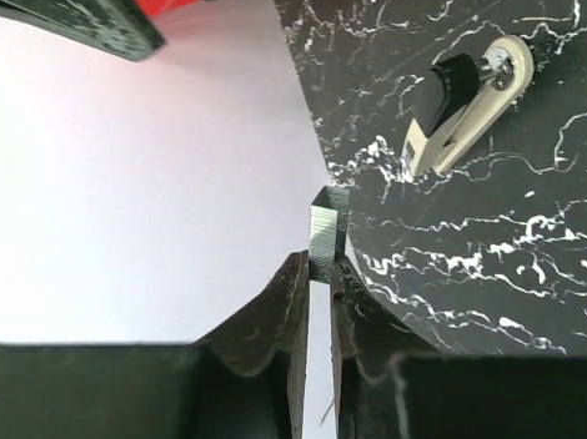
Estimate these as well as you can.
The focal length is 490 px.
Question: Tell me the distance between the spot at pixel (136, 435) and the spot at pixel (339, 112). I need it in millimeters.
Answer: Approximately 603 millimeters.

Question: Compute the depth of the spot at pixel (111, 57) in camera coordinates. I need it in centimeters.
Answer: That's 64.8 centimeters.

